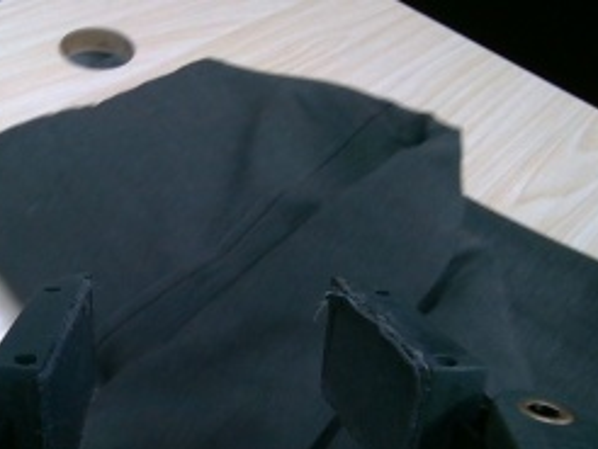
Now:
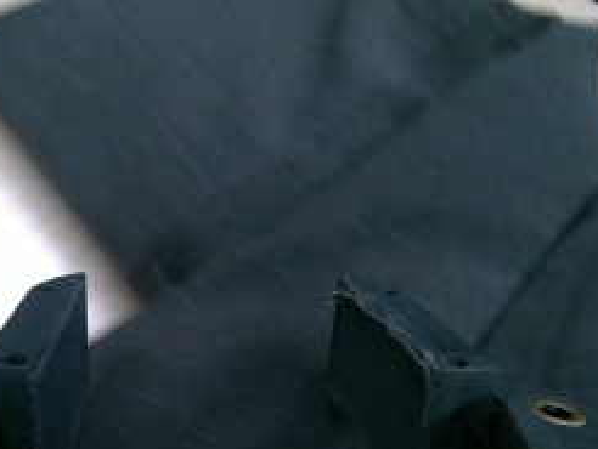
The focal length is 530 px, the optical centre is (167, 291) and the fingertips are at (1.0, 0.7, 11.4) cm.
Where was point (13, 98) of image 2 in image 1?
out of view
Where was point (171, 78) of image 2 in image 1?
[107, 199]
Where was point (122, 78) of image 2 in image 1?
[66, 202]
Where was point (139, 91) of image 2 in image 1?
[80, 211]
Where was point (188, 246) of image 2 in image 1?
[112, 355]
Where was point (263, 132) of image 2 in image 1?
[179, 245]
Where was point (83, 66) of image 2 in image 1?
[33, 189]
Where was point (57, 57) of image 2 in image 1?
[11, 187]
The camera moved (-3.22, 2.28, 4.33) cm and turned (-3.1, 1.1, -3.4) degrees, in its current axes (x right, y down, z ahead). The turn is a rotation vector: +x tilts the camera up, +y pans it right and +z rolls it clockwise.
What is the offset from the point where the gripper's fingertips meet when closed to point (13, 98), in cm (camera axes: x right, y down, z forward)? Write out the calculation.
Same point in image 1: out of view, so can't triangulate
Depth by eye ≈ 19.5 cm
Right of the camera = (x − centre x) × depth ÷ focal length = (13 − 167) × 19.5 ÷ 530 = -5.7 cm
Down from the camera = (y − centre y) × depth ÷ focal length = (98 − 291) × 19.5 ÷ 530 = -7.1 cm
Offset = (right, down, depth) − fingertips = (-5.7, -7.1, 19.5) − (1.0, 0.7, 11.4) = (-6.7, -7.8, 8.1) cm
Is that point where the fingertips would close? no
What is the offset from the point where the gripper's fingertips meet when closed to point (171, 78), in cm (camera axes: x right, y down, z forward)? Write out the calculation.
Same point in image 1: (107, 199)
Lens distortion: small
Corrected for the turn = (107, 199) rotated by (3.1, -1.1, 3.4) degrees = (102, 165)
Parallax in y = 165 − 78 = 87 px
Pixels from centre = 165 − 291 = -126 px
Depth = (focal length × move down − pixels from centre × move ahead) ÷ parallax = (530 × 2.28 − (-126) × 4.33) ÷ 87 = (1208.4 − (-545.58)) ÷ 87 = 1753.98 ÷ 87 = 20.2 cm
Right of the camera = (x − centre x) × depth ÷ focal length = (171 − 167) × 20.2 ÷ 530 = 0.2 cm
Down from the camera = (y − centre y) × depth ÷ focal length = (78 − 291) × 20.2 ÷ 530 = -8.1 cm
Offset = (right, down, depth) − fingertips = (0.2, -8.1, 20.2) − (1.0, 0.7, 11.4) = (-0.8, -8.8, 8.8) cm
Is that point where the fingertips would close? no
